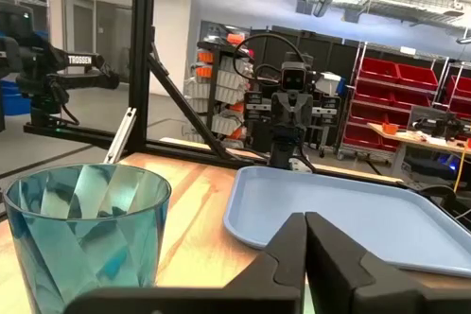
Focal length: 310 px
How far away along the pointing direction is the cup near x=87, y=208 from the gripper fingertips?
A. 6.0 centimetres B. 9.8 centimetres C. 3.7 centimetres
B. 9.8 centimetres
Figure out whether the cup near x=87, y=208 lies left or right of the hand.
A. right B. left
B. left
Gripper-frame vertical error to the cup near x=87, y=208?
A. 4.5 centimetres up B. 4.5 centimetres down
B. 4.5 centimetres down
